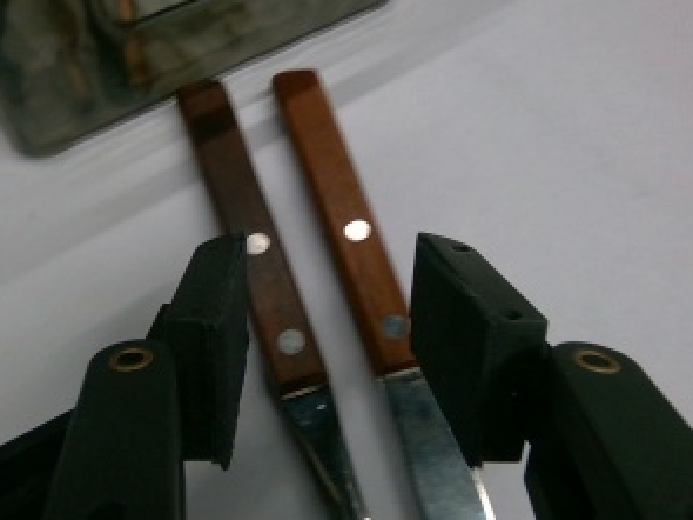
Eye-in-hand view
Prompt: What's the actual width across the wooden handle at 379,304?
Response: 13 mm

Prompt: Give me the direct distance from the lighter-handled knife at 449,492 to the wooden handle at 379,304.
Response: 45 mm

